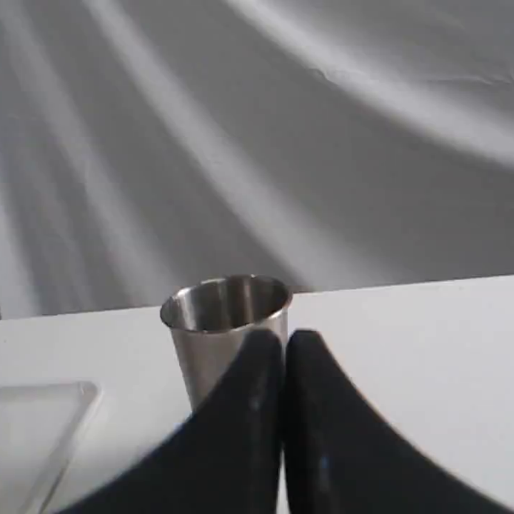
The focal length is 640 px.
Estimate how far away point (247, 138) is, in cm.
100.4
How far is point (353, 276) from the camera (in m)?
1.052
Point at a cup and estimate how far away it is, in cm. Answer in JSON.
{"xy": [233, 305], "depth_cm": 46.5}
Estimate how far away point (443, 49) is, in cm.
94.0
